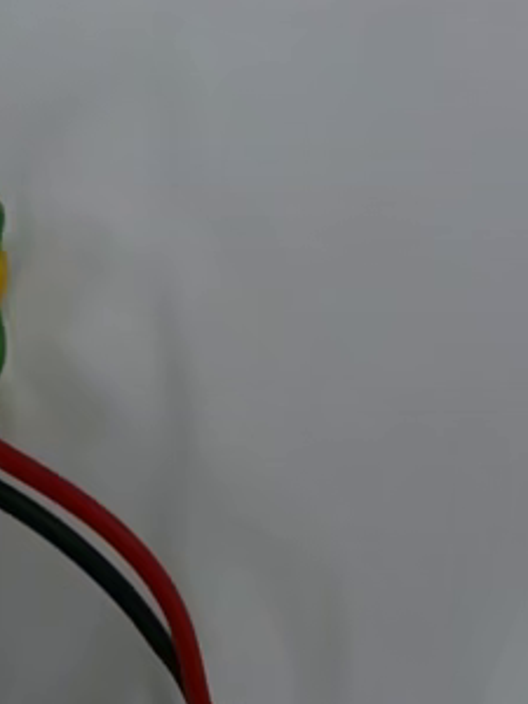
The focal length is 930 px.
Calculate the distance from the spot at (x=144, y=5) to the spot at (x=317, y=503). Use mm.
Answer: about 49 mm
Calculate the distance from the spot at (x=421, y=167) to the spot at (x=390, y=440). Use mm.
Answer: about 26 mm
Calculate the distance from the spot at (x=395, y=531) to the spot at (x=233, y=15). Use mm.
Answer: about 52 mm
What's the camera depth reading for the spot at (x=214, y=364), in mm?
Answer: about 90 mm
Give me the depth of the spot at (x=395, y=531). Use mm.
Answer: about 95 mm
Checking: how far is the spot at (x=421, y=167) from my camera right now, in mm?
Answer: about 87 mm
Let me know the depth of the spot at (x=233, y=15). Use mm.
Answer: about 84 mm
